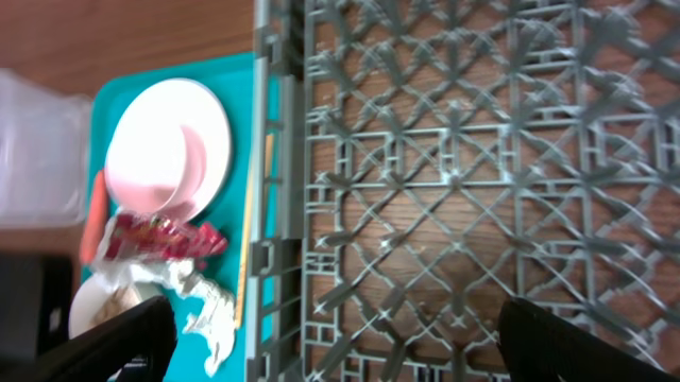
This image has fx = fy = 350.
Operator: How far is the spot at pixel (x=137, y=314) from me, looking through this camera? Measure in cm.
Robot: 8 cm
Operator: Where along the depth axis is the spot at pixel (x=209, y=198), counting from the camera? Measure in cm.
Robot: 40 cm
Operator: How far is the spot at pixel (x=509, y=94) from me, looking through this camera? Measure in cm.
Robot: 31 cm
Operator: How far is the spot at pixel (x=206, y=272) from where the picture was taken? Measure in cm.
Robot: 41 cm
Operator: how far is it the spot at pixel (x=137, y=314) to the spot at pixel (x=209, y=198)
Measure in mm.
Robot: 335 mm
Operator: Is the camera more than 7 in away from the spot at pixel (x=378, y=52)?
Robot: yes
